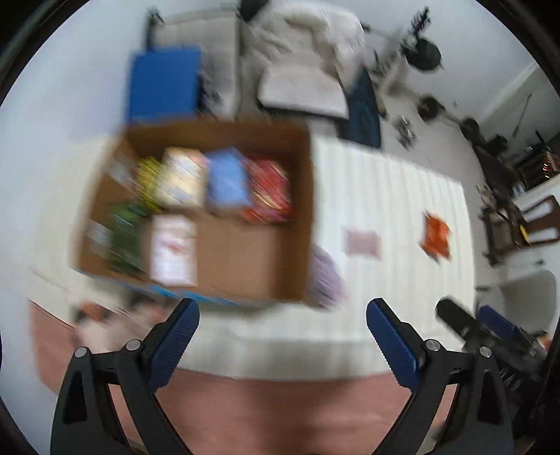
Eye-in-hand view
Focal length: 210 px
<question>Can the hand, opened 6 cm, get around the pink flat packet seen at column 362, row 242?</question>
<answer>yep</answer>
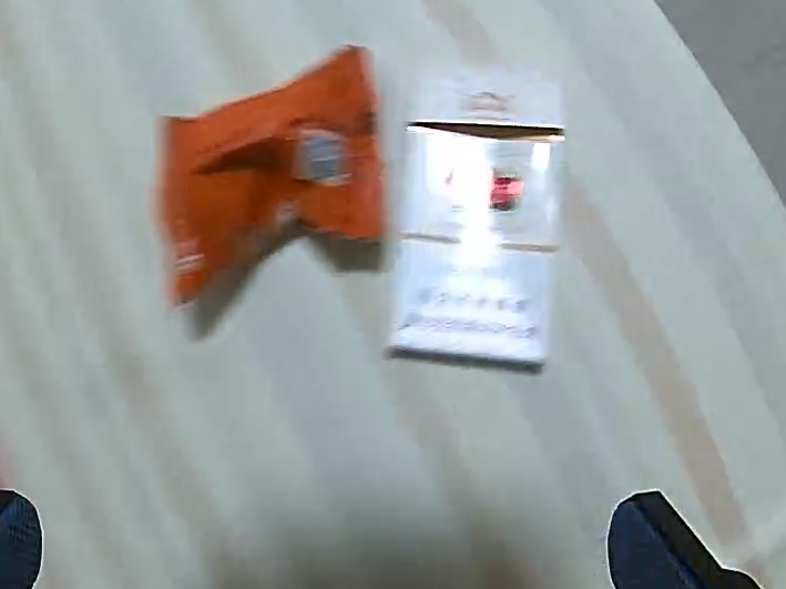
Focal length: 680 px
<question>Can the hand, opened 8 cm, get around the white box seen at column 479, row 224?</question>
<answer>yep</answer>
